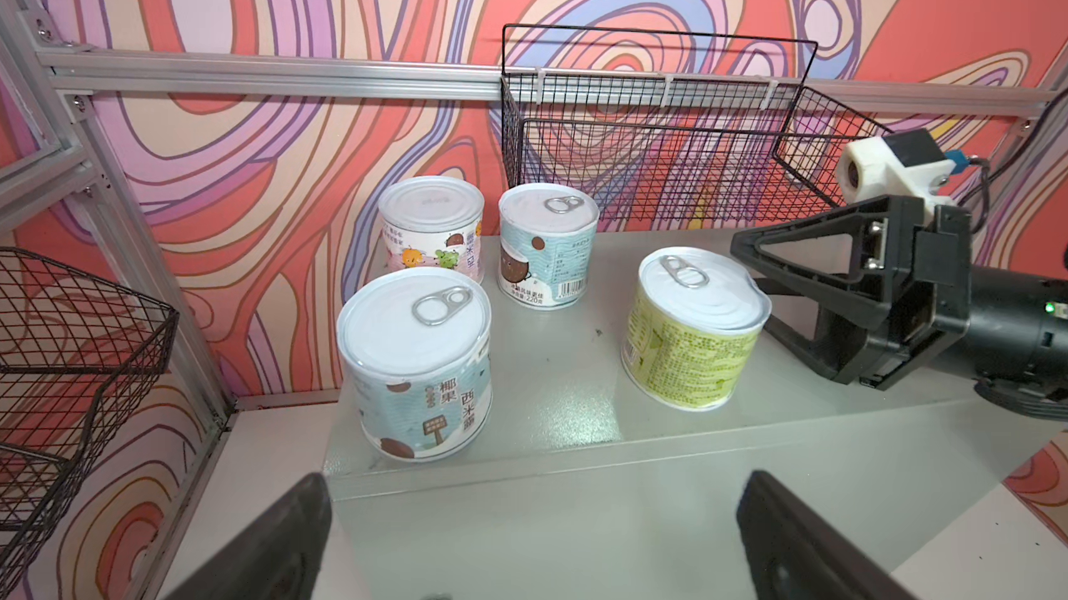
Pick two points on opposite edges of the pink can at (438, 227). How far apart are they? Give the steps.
True span ≈ 6.6 cm
Edge pixels: (383, 226), (480, 229)
Span in the image = √((480 − 383)² + (229 − 226)²) = 97 px
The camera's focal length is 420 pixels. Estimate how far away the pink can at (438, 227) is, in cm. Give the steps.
Distance = focal length × true span / span in the image = 420 × 6.6 / 97 = 28.6 cm
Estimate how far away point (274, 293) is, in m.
0.59
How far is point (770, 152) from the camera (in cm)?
59.9
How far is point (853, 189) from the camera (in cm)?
29.6
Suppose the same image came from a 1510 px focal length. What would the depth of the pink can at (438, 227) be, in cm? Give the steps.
Distance = focal length × true span / span in the image = 1510 × 6.6 / 97 = 102.7 cm
